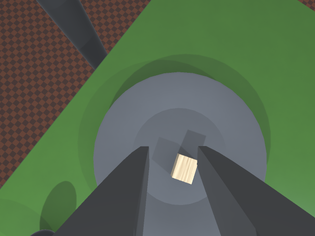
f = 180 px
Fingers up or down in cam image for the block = down
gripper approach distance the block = 0.123 metres
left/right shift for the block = right 0.027 metres
